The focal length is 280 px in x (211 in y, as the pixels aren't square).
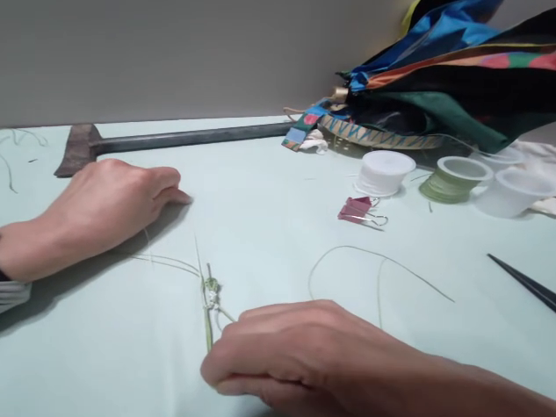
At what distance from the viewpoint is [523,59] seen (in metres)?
0.25

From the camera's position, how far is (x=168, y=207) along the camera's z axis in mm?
261

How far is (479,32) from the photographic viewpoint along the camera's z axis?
1.018 feet

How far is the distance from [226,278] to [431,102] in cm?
27.8

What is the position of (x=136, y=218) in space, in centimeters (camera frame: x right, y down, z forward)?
(-10.5, 1.0, 19.9)

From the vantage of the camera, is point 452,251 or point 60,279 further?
point 452,251

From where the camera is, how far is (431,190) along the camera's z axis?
11.51 inches

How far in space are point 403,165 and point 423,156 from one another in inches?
3.75

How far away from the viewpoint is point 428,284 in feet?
0.69

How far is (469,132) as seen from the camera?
28.8 centimetres

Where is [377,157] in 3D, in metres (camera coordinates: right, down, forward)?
(0.096, -0.065, 0.281)

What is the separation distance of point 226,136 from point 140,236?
21.2 centimetres

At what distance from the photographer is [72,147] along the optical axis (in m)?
0.31

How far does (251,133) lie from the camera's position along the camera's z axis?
37.5cm

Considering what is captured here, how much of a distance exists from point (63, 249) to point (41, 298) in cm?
6.2

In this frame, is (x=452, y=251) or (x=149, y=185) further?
(x=452, y=251)

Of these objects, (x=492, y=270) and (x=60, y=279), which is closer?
(x=60, y=279)

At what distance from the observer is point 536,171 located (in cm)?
34.3

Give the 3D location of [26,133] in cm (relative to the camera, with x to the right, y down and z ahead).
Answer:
(-34.5, -13.6, 36.8)

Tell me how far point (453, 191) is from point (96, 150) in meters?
0.40

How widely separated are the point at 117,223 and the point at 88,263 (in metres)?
0.06
